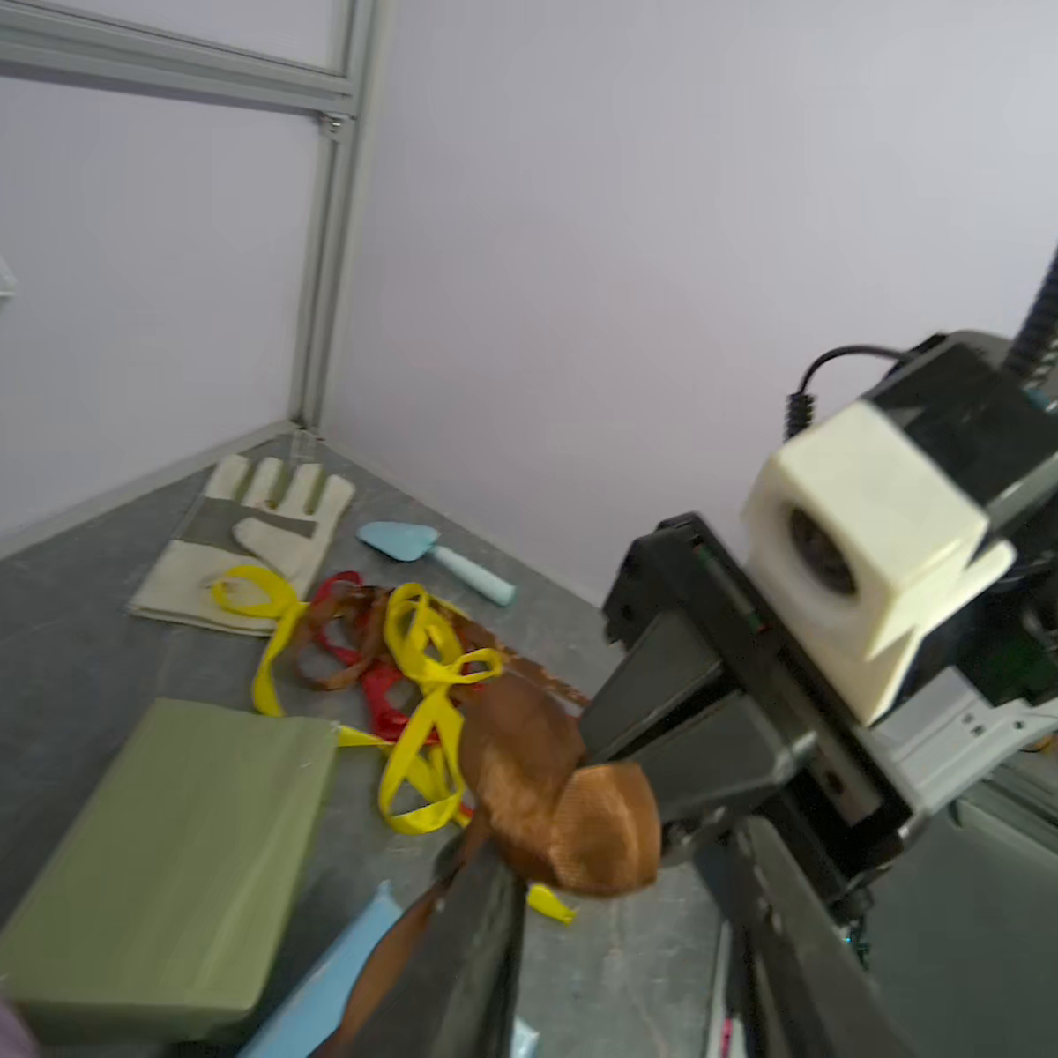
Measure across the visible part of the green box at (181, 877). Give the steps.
Physical span ≈ 14.3 cm
Edge pixels: (82, 811), (279, 943)
Span in pixels = √((279 − 82)² + (943 − 811)²) = 237 px
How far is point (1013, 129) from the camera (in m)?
0.511
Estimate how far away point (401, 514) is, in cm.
78.4
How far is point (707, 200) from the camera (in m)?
0.600
